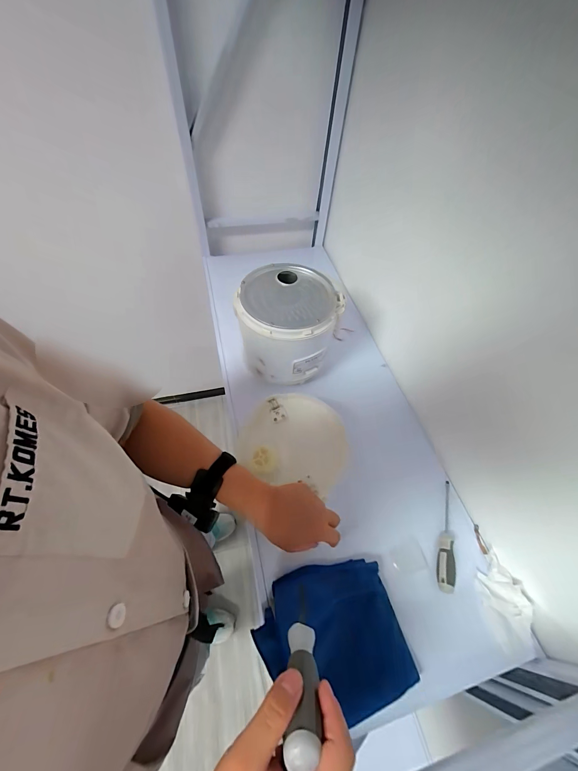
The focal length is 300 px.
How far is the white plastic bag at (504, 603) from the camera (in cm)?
47.4
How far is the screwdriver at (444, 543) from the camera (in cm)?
52.7
